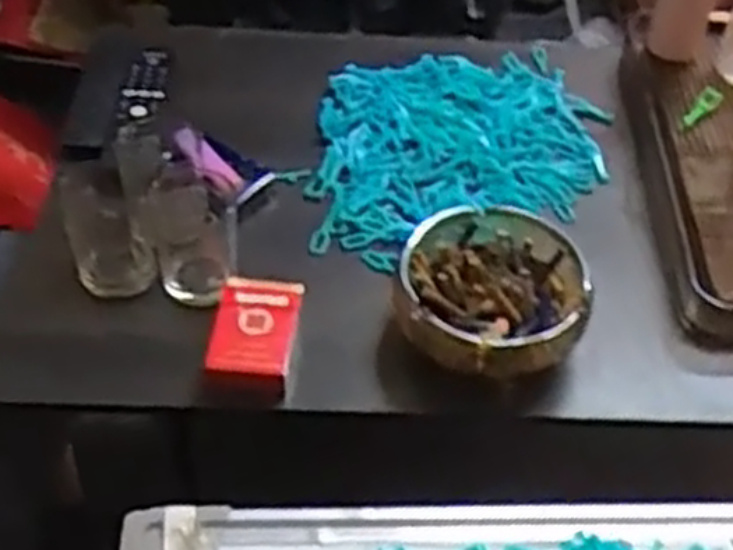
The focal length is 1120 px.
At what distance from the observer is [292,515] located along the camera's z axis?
0.577 m

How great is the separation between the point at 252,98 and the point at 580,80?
31.8cm

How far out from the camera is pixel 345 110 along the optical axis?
990mm

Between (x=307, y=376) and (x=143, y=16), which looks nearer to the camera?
(x=307, y=376)

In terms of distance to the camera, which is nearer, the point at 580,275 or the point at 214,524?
the point at 214,524

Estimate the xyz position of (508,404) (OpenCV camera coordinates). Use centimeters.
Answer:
(10.1, 9.1, 78.6)

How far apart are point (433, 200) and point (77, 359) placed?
315mm

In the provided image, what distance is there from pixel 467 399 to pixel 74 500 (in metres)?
0.534

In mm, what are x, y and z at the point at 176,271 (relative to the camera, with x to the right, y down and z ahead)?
(-142, -3, 856)

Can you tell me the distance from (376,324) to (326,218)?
0.386ft

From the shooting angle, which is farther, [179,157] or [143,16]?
[143,16]

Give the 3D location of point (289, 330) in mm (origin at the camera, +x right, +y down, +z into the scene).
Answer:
(-54, 39, 805)

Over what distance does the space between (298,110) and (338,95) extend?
62 millimetres

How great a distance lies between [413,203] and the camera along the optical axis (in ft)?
3.030

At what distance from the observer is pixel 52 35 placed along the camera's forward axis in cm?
174.9

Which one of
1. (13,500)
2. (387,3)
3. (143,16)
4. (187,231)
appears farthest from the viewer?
(143,16)

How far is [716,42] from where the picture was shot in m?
1.006

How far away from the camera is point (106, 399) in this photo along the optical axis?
787mm

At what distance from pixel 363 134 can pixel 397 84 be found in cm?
7.4

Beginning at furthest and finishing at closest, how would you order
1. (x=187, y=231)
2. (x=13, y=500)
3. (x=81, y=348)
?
1. (x=13, y=500)
2. (x=187, y=231)
3. (x=81, y=348)

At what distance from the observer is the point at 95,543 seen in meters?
1.159

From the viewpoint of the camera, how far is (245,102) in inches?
40.14

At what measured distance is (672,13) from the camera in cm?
98.0
